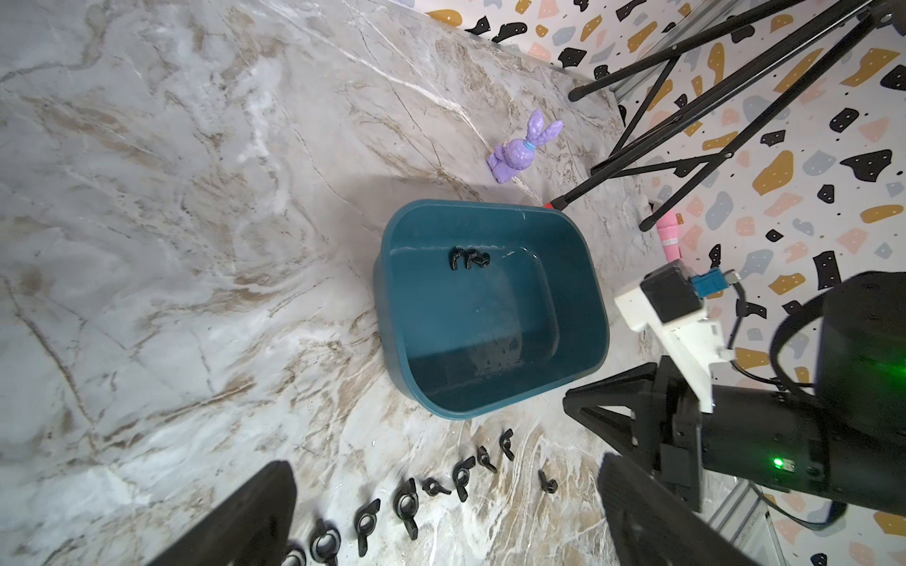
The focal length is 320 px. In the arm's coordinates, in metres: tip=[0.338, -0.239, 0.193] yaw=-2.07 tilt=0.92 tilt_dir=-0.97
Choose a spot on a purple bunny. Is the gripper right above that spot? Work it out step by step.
Purple bunny: at (511, 158)
Where the gripper would land: (326, 435)
Error right in the picture ≈ 0.160 m
Error up in the picture ≈ 0.271 m
Picture right, in the arm's axes = (cos(yaw), sin(yaw)) = (cos(-2.07), sin(-2.07)) = (-0.479, -0.878)
Picture up, in the arm's axes = (-sin(yaw), cos(yaw)) = (0.878, -0.479)
Move = error right × picture right + error up × picture up = 0.160 × (-0.479, -0.878) + 0.271 × (0.878, -0.479) = (0.161, -0.270) m
Target = tip + move = (0.338, -0.239) + (0.161, -0.270) = (0.499, -0.509) m
Length of the move = √(0.161² + (-0.270)²) = 0.314 m
Lined up (within 0.02 m)? 0.314 ≥ 0.02, so no
